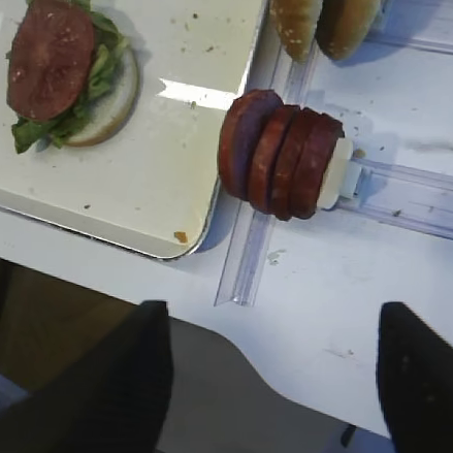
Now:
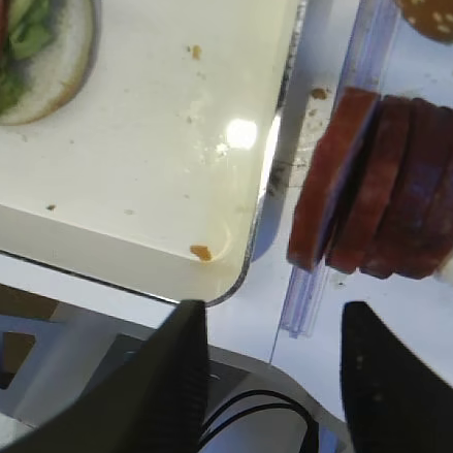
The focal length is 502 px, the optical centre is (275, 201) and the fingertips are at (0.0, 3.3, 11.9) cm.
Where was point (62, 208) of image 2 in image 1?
[93, 207]
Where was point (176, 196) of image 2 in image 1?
[169, 196]
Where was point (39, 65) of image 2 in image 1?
[101, 107]
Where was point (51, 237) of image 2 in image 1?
[82, 226]
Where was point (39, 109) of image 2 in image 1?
[95, 133]
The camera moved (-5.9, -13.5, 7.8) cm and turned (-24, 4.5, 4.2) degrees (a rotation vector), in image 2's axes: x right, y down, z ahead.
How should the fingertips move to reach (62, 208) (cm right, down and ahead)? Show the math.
In image 1: (93, 207)
Lens distortion: small
Corrected for the turn = (93, 207) rotated by (24, -4.5, -4.2) degrees = (22, -2)
Disparity in y = -2 − 208 = -210 px
Pixels from centre = -2 − 201 = -203 px
Depth = (focal length × move down − pixels from centre × move ahead) / disparity = (502 × (-13.5) − (-203) × 7.8) / (-210) = (-6777 − (-1583.4)) / (-210) = -5193.6 / (-210) = 24.7 cm
Right of the camera = (x − centre x) × depth / focal length = (62 − 275) × 24.7 / 502 = -10.5 cm
Down from the camera = (y − centre y) × depth / focal length = (208 − 201) × 24.7 / 502 = 0.3 cm
From the fingertips = (right, down, depth) − fingertips = (-10.5, 0.3, 24.7) − (0.0, 3.3, 11.9) = (-10.5, -3.0, 12.8) cm
Would the fingertips close on that exact spot? no
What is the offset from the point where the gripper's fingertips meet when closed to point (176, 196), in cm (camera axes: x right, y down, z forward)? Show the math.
In image 1: (169, 196)
Lens distortion: small
Corrected for the turn = (169, 196) rotated by (24, -4.5, -4.2) degrees = (106, -20)
Disparity in y = -20 − 196 = -216 px
Pixels from centre = -20 − 201 = -221 px
Depth = (focal length × move down − pixels from centre × move ahead) / disparity = (502 × (-13.5) − (-221) × 7.8) / (-216) = (-6777 − (-1723.8)) / (-216) = -5053.2 / (-216) = 23.4 cm
Right of the camera = (x − centre x) × depth / focal length = (176 − 275) × 23.4 / 502 = -4.6 cm
Down from the camera = (y − centre y) × depth / focal length = (196 − 201) × 23.4 / 502 = -0.2 cm
From the fingertips = (right, down, depth) − fingertips = (-4.6, -0.2, 23.4) − (0.0, 3.3, 11.9) = (-4.6, -3.5, 11.5) cm
Would the fingertips close on that exact spot? no
